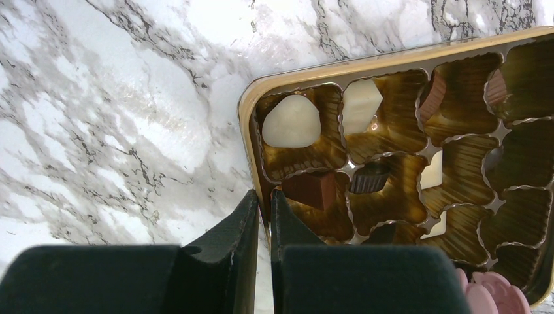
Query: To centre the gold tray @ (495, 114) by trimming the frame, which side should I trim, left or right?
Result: left
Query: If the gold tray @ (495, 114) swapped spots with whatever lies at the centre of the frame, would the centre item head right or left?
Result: right
